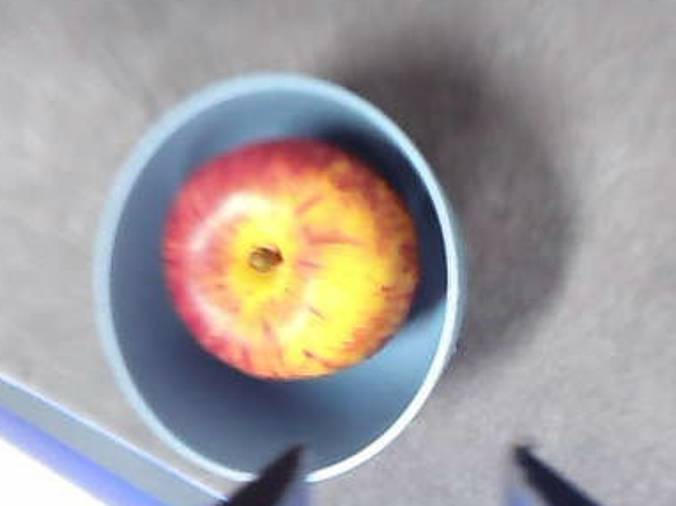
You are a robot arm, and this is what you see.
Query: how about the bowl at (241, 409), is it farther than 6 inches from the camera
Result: yep
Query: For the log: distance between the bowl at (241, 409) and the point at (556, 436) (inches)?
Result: around 4.2 inches
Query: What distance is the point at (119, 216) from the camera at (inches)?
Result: around 10.3 inches
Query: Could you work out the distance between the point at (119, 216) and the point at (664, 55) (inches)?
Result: around 7.0 inches
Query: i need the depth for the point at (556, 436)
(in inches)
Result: around 10.2 inches
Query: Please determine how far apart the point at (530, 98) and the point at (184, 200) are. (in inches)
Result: around 4.6 inches
